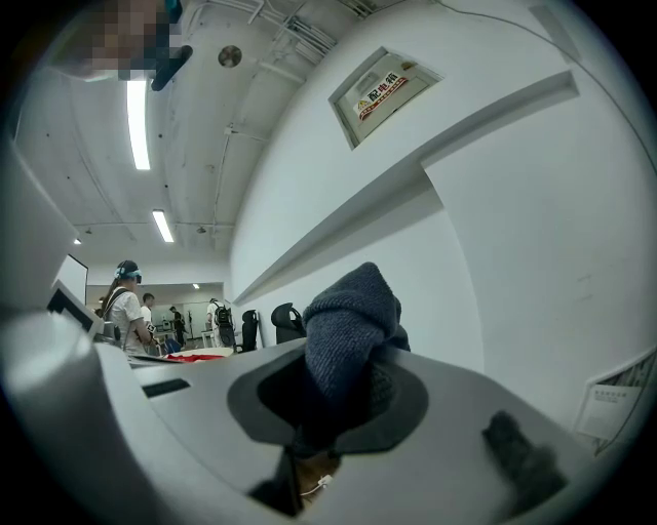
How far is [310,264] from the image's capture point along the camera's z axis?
1089mm

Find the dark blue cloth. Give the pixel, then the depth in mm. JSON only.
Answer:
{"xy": [348, 318], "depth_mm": 74}

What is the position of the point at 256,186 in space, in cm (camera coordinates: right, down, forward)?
(-94.5, -95.6, 172.3)

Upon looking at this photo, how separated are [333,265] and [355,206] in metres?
0.383

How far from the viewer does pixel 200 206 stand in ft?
7.463

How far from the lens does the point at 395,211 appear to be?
60.2 cm

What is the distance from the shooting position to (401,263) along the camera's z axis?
0.594 m

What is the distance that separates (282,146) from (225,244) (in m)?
3.691

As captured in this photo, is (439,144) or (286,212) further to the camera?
(286,212)

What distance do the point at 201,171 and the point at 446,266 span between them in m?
2.894

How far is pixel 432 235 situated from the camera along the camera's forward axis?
19.56 inches

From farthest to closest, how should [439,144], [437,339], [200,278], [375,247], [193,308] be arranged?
[193,308]
[200,278]
[375,247]
[437,339]
[439,144]

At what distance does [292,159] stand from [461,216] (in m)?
1.088

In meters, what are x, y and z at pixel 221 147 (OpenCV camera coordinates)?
(-1.407, -1.472, 1.460)

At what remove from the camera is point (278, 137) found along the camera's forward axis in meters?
1.231

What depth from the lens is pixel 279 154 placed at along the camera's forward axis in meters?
1.177

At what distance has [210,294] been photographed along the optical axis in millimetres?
4867

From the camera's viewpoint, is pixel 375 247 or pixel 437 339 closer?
pixel 437 339
